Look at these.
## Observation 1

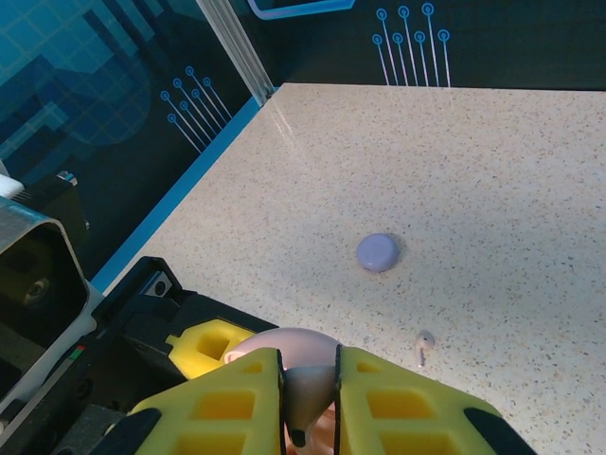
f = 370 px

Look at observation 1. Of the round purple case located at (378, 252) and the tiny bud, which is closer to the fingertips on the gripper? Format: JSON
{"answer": "tiny bud"}
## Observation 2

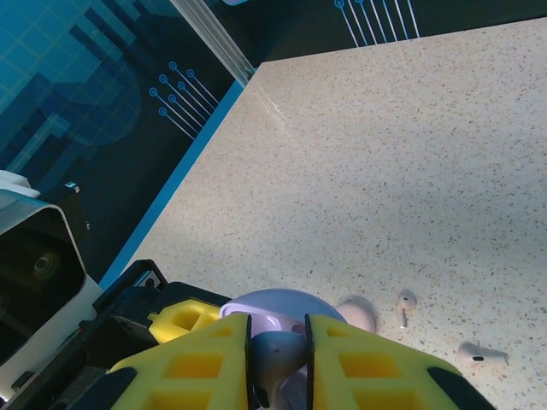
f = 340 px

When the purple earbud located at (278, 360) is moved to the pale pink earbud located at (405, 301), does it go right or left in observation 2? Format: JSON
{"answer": "right"}
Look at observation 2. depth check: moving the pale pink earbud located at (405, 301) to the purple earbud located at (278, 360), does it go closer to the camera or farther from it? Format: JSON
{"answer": "closer"}
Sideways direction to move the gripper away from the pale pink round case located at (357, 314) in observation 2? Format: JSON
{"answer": "left"}
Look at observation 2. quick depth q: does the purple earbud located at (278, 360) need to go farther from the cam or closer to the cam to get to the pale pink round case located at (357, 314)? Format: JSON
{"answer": "farther"}
